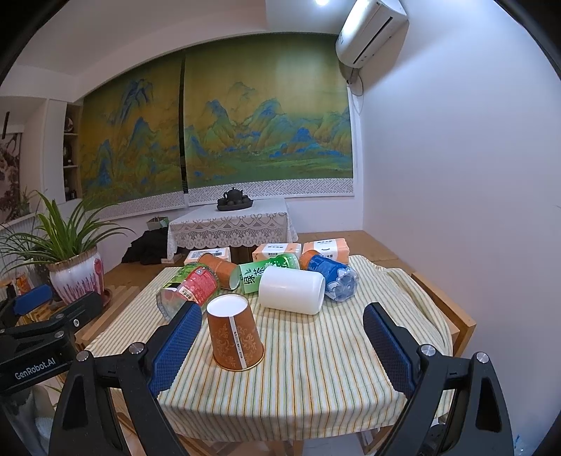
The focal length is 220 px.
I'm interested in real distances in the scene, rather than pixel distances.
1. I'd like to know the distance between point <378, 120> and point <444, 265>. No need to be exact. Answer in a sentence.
The vector from point <378, 120> to point <444, 265> has a length of 1.1m.
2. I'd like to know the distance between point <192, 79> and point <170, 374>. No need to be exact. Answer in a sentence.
The vector from point <192, 79> to point <170, 374> has a length of 2.2m.
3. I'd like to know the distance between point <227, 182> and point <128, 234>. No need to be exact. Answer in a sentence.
The vector from point <227, 182> to point <128, 234> has a length of 1.2m.
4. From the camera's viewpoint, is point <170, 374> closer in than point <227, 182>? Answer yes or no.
yes
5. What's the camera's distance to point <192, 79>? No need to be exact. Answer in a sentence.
From the look of it, point <192, 79> is 1.4m from the camera.
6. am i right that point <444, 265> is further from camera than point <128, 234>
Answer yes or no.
no
